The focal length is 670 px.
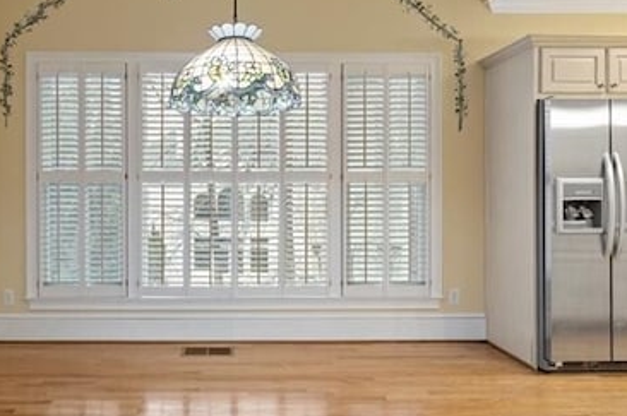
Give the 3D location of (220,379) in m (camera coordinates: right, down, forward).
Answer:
(-0.60, 1.08, 4.21)

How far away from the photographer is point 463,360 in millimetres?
4921

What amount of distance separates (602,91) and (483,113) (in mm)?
999

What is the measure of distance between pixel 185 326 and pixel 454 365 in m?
2.04

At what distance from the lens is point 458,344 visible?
540 centimetres

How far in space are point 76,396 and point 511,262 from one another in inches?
125

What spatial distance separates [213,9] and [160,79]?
699 millimetres

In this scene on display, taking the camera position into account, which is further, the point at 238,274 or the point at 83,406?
the point at 238,274

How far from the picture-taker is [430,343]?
542 centimetres

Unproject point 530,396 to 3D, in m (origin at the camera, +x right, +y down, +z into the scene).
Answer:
(1.26, 1.10, 4.12)

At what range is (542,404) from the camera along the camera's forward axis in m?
3.96

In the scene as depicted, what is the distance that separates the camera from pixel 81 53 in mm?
5082

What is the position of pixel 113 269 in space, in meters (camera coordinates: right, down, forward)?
(-1.58, 0.49, 5.14)

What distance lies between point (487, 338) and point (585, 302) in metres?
1.02

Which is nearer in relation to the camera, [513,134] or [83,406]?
[83,406]

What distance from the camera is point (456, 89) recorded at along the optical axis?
17.9ft

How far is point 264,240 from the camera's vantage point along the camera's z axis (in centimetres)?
530

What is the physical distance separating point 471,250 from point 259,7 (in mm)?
2581

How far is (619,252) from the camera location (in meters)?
4.67

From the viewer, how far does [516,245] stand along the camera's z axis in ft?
16.3
